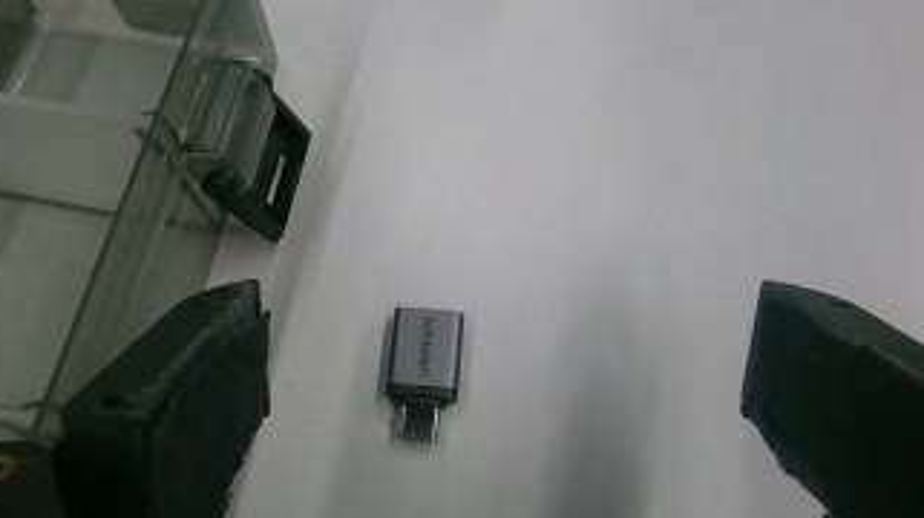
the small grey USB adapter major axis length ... 3 centimetres.
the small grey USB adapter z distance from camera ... 13 centimetres.
